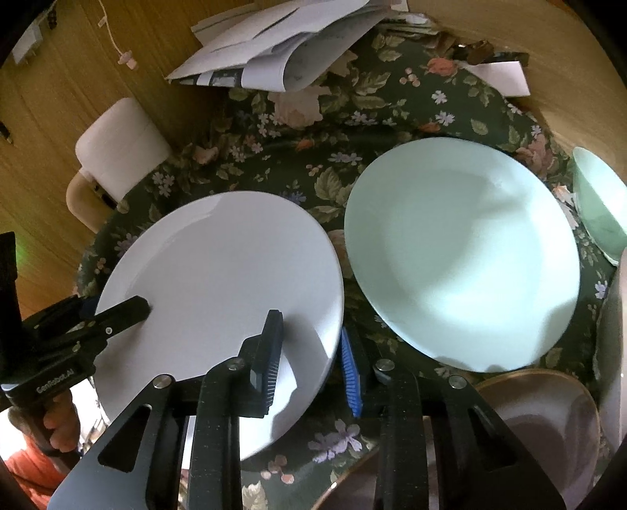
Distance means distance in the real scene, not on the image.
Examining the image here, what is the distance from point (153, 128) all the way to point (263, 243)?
0.17 m

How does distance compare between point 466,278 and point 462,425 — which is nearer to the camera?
point 462,425

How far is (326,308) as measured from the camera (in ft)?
0.38

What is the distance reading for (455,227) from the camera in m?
0.15

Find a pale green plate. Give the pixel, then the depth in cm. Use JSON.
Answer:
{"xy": [458, 255], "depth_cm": 13.6}

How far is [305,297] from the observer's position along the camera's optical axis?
126 millimetres

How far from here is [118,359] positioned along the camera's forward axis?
133 mm

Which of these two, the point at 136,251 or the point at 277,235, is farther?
the point at 136,251

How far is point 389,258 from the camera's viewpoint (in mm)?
147

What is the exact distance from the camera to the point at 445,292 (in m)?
0.13

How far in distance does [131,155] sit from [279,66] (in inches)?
6.01

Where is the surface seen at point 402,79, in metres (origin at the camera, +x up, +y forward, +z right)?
(0.134, 0.131, 0.070)

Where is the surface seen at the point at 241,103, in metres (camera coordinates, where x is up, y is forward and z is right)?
(0.158, 0.200, -0.066)

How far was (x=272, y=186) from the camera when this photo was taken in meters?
0.21

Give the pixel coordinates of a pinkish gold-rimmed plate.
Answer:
[540, 423]

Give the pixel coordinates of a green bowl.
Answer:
[599,204]

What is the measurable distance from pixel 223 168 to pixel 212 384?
9.21 inches

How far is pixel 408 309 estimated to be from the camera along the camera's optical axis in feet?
0.41

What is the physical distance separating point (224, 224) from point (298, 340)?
0.11 m

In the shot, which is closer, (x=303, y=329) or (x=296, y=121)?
(x=303, y=329)
